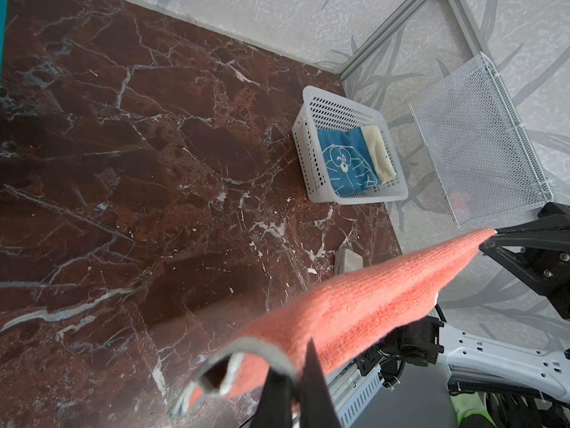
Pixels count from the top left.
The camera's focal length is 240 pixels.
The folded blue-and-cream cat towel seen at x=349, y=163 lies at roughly 0.662 m from the camera.
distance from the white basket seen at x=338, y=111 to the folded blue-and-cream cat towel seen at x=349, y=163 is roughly 0.133 m
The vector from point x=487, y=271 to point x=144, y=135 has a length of 0.881 m.
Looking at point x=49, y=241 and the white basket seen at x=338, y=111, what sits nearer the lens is point x=49, y=241.
